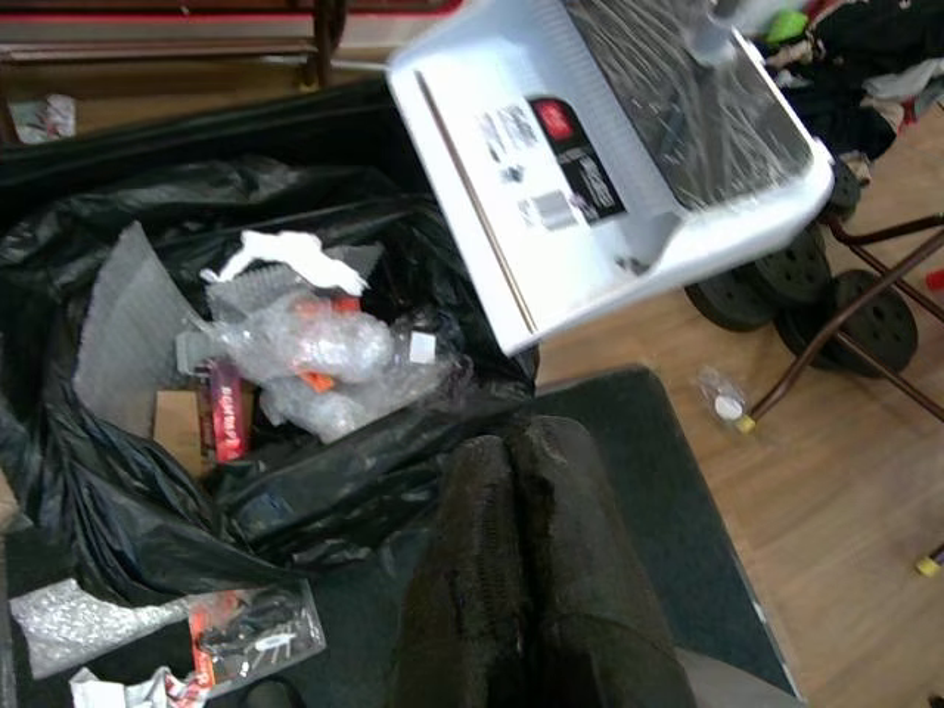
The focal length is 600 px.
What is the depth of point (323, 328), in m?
0.621
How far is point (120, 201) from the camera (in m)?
0.544
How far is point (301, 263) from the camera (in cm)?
60.7
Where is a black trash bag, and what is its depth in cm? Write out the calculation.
Position in the image: (310, 505)
Edges: (169, 165), (331, 567)
Apparent size = √((331 - 169)² + (567 - 165)²) = 433 px
True size ≈ 41.7 cm
Distance from the camera = focal length · true size / apparent size = 600 · 41.7 / 433 = 57.8 cm
